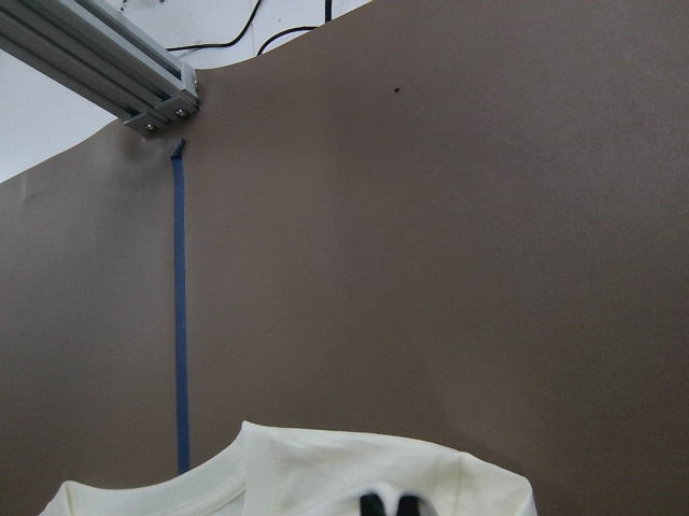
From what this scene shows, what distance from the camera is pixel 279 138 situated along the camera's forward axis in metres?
0.358

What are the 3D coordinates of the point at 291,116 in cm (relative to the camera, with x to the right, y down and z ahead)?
(-3.9, -10.1, 35.9)

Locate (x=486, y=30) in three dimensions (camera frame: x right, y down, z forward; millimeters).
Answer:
(86, -139, 305)

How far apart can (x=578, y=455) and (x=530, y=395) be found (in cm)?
3.3

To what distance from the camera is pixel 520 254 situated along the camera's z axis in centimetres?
26.3

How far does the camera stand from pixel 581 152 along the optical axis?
0.860 ft

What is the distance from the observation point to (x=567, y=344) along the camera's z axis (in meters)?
0.243

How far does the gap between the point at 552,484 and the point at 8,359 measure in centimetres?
44.4

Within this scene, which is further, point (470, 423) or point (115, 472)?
point (115, 472)

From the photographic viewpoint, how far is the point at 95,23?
1.022 ft

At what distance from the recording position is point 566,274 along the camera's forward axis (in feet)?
0.823

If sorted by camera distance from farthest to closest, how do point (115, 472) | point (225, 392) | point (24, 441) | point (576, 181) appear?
point (24, 441) > point (115, 472) > point (225, 392) > point (576, 181)

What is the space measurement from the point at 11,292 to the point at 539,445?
0.462m

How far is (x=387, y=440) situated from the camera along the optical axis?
26.7 centimetres

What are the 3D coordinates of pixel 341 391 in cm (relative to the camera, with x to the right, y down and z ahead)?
(-0.2, 7.9, 29.0)

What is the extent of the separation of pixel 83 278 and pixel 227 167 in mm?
162

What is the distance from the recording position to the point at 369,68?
1.108 ft

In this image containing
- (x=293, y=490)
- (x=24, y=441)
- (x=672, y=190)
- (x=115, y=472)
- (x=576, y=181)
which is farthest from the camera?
(x=24, y=441)

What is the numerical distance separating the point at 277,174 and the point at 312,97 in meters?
0.061

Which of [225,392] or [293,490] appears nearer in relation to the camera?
[293,490]

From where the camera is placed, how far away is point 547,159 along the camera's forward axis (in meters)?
0.269

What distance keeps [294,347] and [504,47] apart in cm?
22.2

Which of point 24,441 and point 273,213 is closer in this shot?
point 273,213
